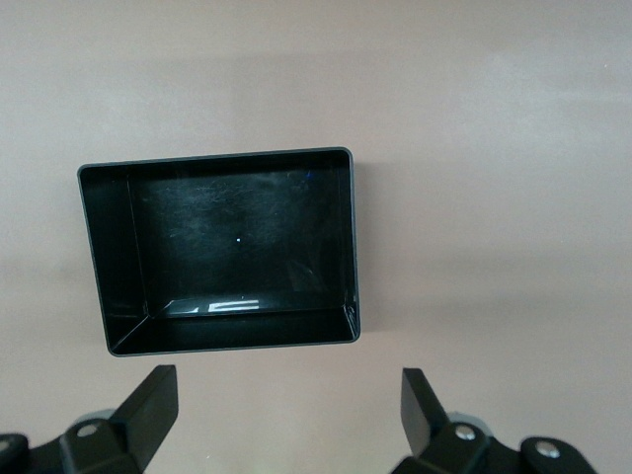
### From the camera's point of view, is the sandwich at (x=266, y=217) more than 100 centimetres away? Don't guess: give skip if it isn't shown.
skip

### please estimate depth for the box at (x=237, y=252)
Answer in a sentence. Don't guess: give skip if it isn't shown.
I'd say 55.6 centimetres.

